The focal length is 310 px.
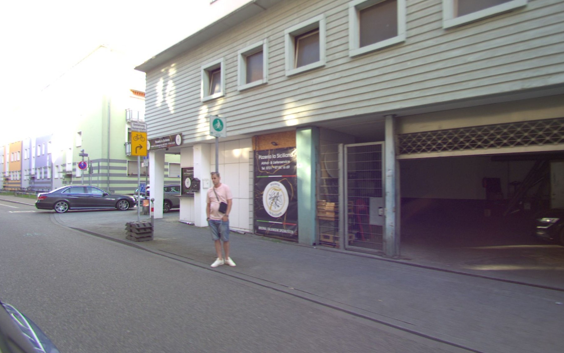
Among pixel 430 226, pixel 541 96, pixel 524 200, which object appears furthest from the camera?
pixel 524 200

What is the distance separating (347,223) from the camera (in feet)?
28.7

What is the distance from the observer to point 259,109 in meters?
8.78

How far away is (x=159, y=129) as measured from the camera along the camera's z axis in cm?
1251

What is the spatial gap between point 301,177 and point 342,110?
199 centimetres

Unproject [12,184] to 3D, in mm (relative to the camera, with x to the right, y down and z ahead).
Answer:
(-40527, 1127, 46029)

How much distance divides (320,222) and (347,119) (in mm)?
2627

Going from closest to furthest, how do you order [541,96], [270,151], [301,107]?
[541,96] < [301,107] < [270,151]

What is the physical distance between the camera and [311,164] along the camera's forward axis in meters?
7.90

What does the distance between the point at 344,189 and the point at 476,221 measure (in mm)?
7958

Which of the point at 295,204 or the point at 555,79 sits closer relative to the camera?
the point at 555,79

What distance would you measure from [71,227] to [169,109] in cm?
538

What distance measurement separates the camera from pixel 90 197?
16609 millimetres

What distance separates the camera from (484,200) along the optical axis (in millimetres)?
14779

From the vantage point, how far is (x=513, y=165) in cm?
1527

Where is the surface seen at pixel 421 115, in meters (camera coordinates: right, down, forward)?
(2.95, -1.26, 6.60)

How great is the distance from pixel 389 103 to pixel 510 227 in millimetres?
7888

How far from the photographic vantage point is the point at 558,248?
7.52 m

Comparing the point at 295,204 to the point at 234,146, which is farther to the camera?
the point at 234,146

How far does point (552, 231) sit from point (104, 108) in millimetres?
27881

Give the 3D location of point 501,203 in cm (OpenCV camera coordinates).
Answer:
(1013, 119, 1448)

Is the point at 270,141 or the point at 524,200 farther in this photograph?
the point at 524,200

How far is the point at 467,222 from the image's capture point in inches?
482
